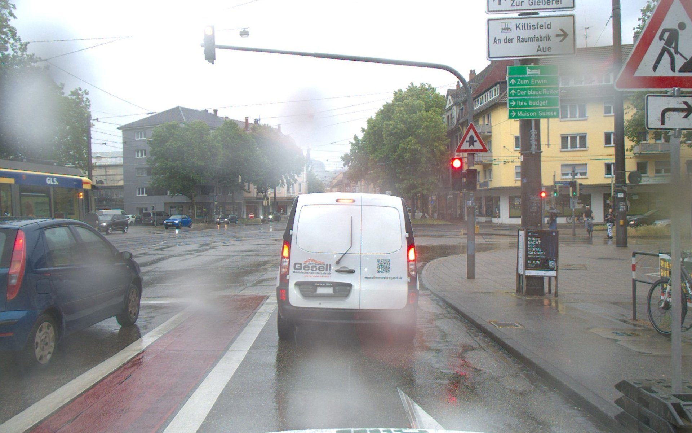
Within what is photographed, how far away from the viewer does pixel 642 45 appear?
3797 millimetres

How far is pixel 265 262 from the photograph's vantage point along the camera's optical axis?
22.4 ft

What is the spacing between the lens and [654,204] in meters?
58.2

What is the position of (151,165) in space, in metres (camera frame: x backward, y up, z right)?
(-78.90, 6.20, -27.14)

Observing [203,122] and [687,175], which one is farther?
[203,122]

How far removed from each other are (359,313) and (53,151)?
255ft

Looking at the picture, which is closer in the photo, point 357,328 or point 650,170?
point 357,328

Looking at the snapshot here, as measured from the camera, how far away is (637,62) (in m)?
3.77

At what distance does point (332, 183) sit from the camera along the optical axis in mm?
6877

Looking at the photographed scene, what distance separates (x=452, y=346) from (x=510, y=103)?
20.1ft

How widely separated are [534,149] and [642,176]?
47429mm

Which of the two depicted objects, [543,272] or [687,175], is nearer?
[543,272]

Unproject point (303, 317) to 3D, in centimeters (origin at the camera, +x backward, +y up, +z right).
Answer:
(-680, -116, -56)

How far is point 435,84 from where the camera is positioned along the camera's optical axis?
39.1 feet

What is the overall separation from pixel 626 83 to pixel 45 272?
529cm

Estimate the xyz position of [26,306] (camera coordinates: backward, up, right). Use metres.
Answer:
(-5.43, -0.83, -3.04)

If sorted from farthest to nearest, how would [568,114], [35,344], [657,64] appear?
[568,114], [35,344], [657,64]

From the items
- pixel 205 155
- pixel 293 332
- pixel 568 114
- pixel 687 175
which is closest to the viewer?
pixel 293 332

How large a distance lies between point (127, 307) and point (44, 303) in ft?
7.48

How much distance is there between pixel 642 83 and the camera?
3.77 metres

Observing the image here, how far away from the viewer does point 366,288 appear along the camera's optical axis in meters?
6.82

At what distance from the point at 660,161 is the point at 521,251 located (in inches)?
1936

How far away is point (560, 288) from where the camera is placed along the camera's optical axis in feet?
38.0
